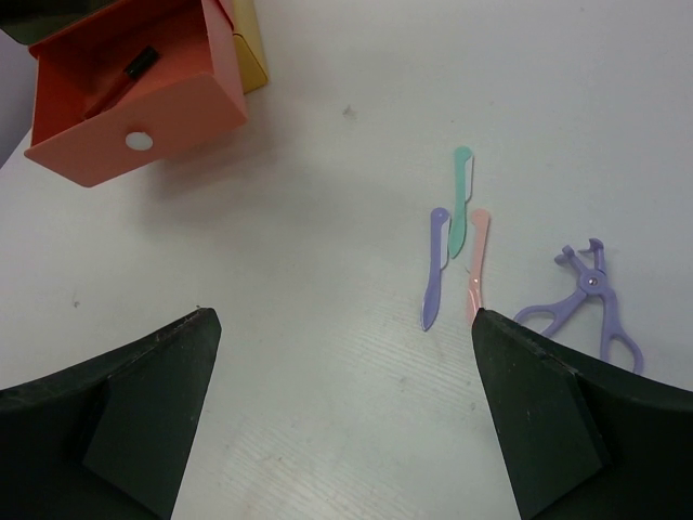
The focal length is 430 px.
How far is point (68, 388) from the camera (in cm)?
7.8
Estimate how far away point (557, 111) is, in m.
0.37
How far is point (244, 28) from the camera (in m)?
0.45
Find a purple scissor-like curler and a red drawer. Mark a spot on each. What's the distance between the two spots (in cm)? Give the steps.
Purple scissor-like curler: pixel (592, 283), depth ≈ 29.6 cm
Red drawer: pixel (136, 103), depth ≈ 33.4 cm
Difference across the image ≈ 36.5 cm
Depth difference = 33.4 − 29.6 = 3.8 cm
Straight-line distance = √(difference across the image² + depth difference²) = √(36.5² + 3.8²) = 36.7 cm
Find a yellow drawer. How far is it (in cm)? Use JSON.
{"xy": [249, 43], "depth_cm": 44.6}
